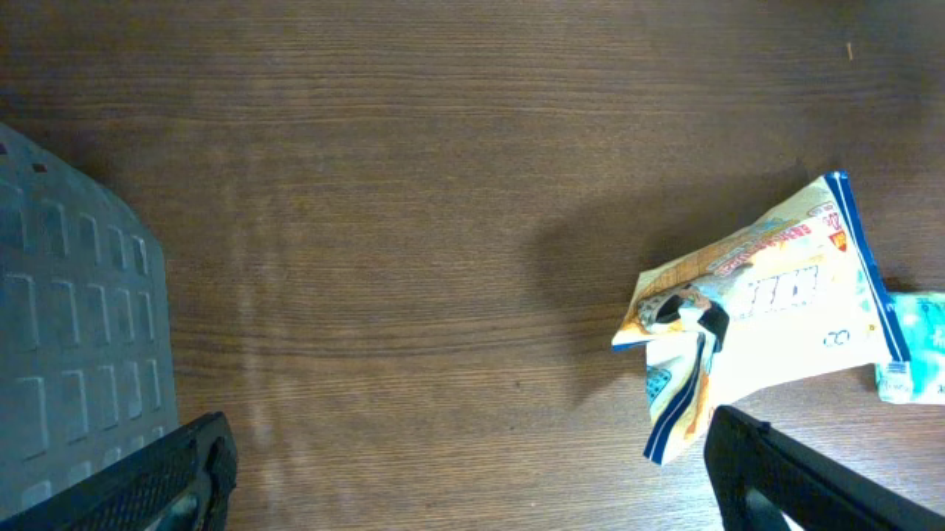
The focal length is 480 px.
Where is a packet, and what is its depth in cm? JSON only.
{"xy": [910, 381], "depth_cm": 32.3}
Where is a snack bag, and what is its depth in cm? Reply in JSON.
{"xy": [762, 311], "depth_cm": 29.7}
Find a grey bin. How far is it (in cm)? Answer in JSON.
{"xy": [86, 370], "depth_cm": 21.4}
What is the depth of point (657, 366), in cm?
31.1
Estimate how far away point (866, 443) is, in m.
0.340
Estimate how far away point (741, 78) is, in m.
0.364
